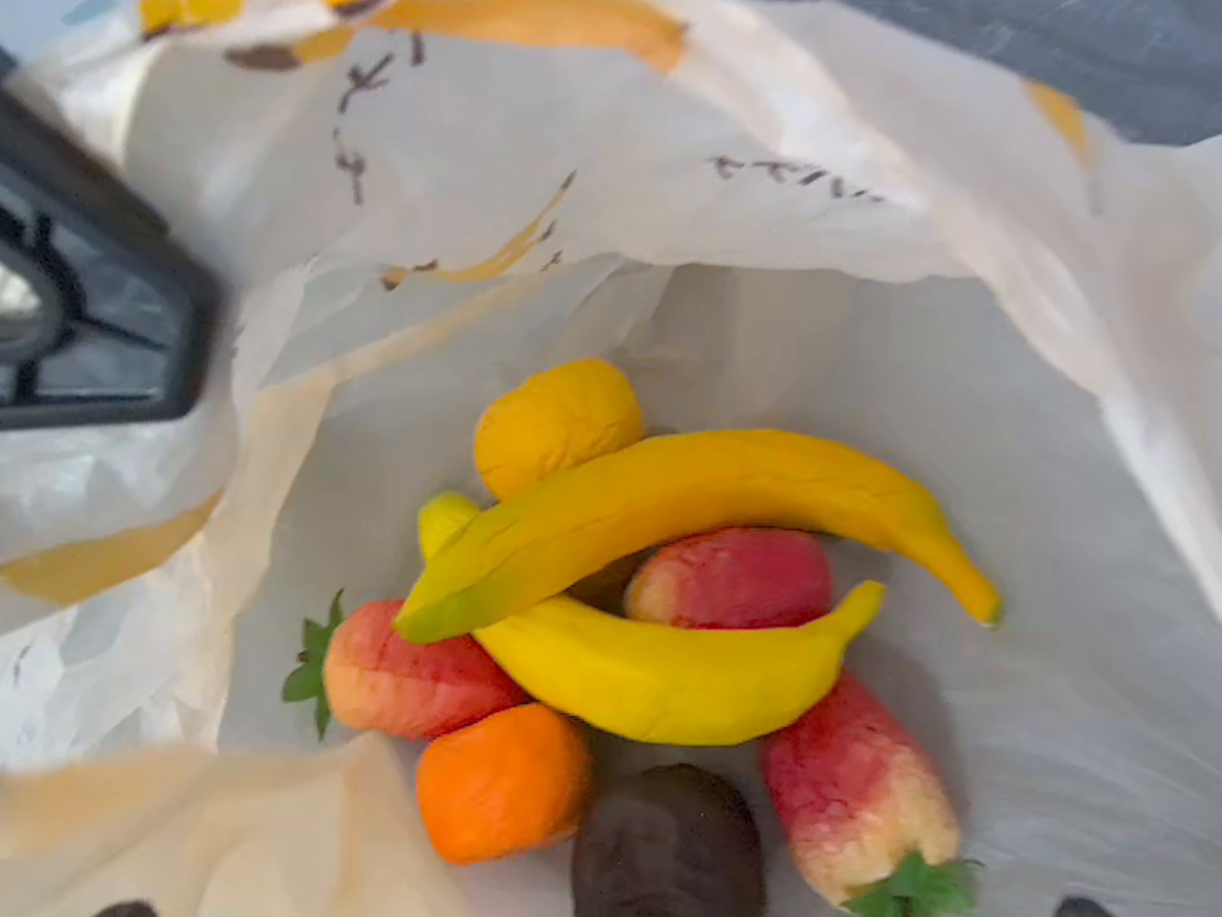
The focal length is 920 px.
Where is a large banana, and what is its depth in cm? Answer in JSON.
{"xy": [655, 682], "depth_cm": 27.8}
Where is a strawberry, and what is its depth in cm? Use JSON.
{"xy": [856, 785], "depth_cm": 26.8}
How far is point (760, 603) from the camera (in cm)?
30.1
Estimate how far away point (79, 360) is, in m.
0.09
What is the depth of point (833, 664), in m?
0.28
